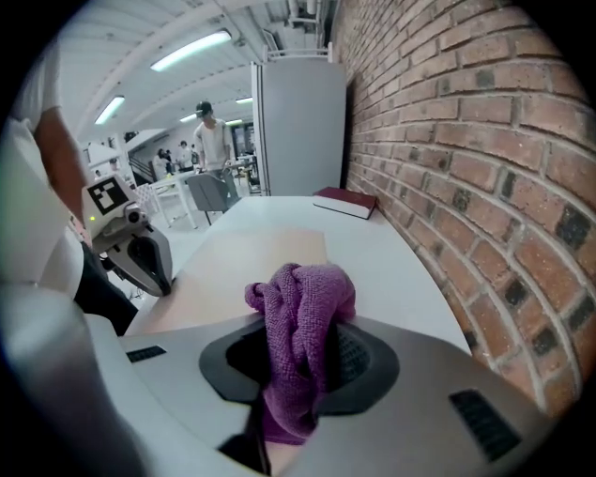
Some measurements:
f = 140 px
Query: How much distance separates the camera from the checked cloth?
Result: not found
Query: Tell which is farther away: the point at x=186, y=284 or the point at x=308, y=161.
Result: the point at x=308, y=161
